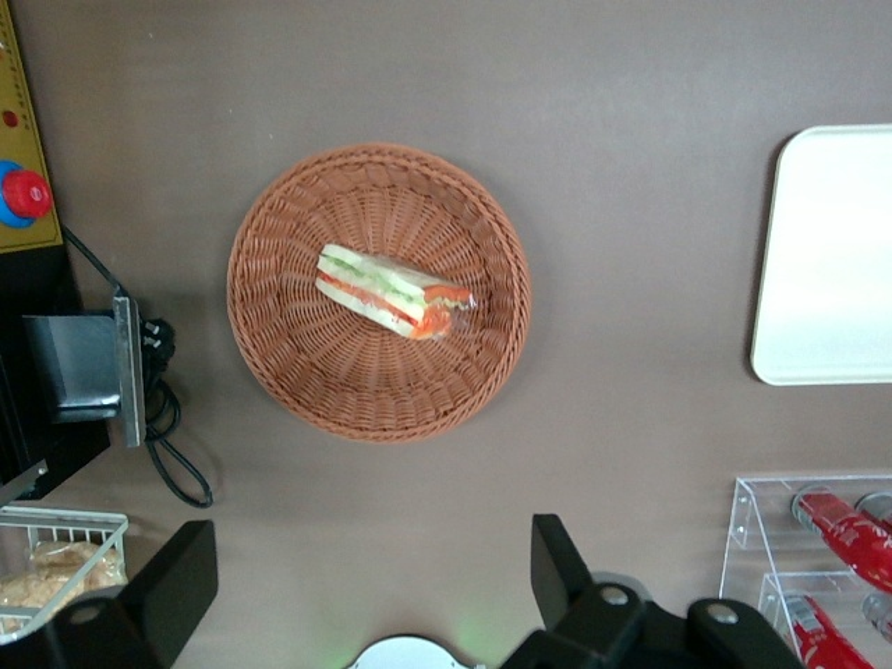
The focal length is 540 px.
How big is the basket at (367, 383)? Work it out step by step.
Actual span ≈ 29.1 cm
Edges: (271, 185), (487, 401)
Apparent span = sqrt((487 - 271)^2 + (401 - 185)^2) = 305 px
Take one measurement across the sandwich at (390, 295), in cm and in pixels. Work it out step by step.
Actual span ≈ 6.0 cm
Edges: (380, 324), (402, 264)
Apparent span = sqrt((402 - 380)^2 + (324 - 264)^2) = 64 px
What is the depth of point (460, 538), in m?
0.662
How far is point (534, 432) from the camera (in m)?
0.620
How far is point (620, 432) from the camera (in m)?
0.620
